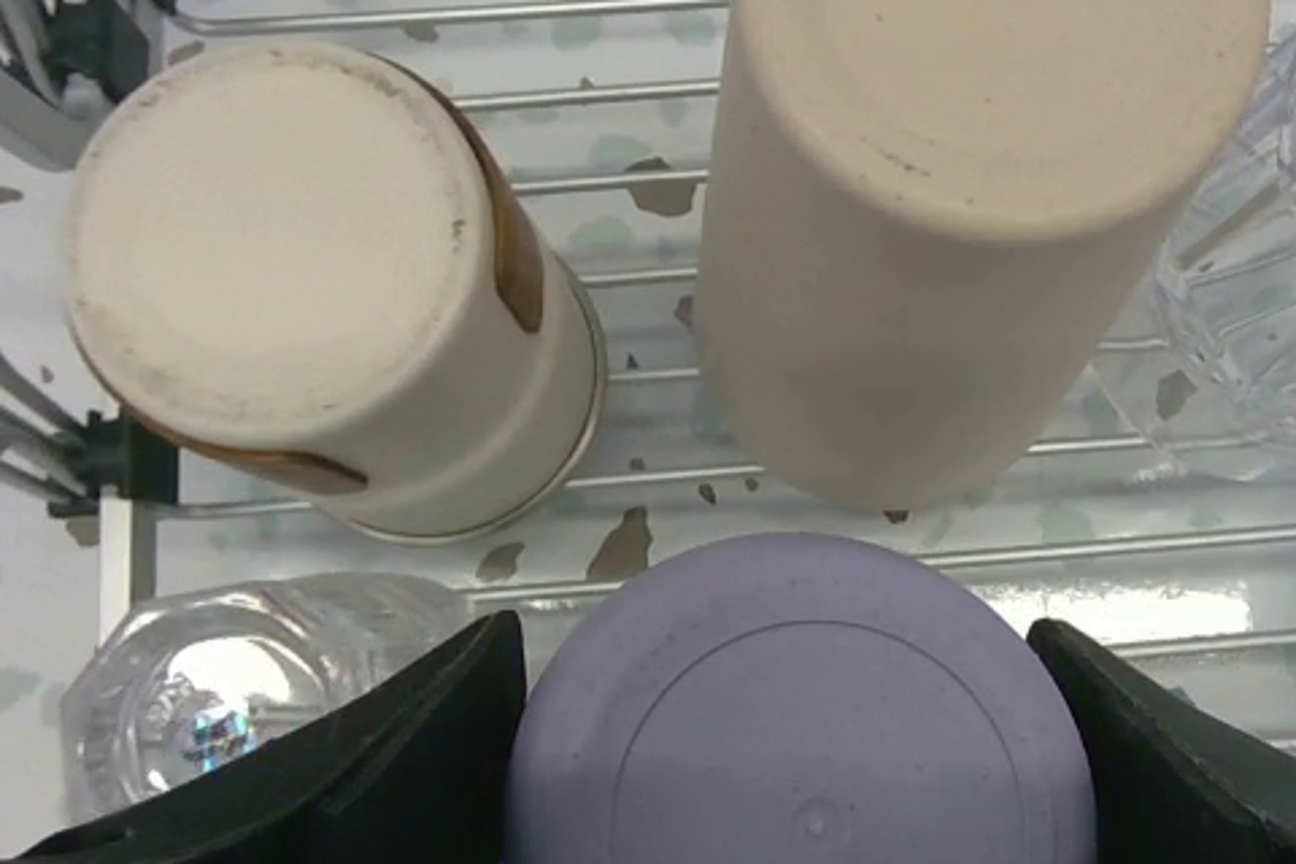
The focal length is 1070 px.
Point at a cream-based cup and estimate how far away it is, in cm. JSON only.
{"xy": [319, 292], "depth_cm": 15.5}
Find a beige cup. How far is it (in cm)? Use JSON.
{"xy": [992, 55], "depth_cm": 11.5}
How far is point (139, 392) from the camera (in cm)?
15.3
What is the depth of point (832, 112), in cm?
11.5
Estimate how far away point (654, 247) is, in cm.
29.1
